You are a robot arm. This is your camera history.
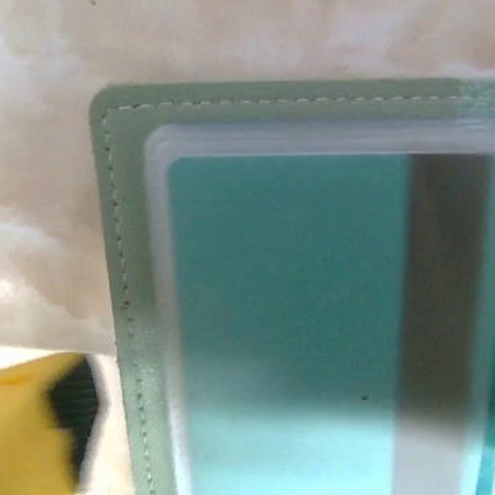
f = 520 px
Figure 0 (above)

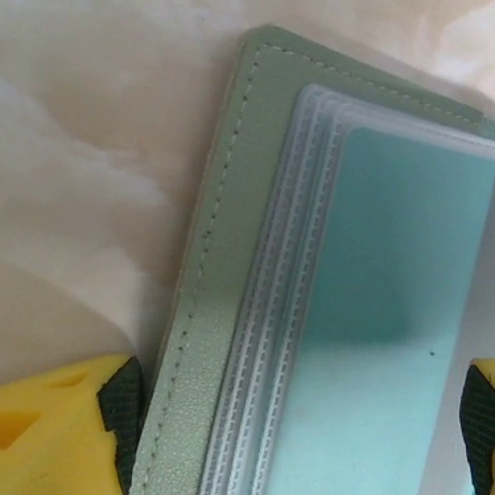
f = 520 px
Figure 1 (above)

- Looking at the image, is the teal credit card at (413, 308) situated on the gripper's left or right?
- Right.
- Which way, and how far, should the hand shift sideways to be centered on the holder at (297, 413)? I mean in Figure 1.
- Left by 0.1 cm.
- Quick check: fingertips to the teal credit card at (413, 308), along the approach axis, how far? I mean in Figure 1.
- Approximately 1.9 cm.
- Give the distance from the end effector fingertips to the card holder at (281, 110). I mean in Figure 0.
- Approximately 4.9 cm.
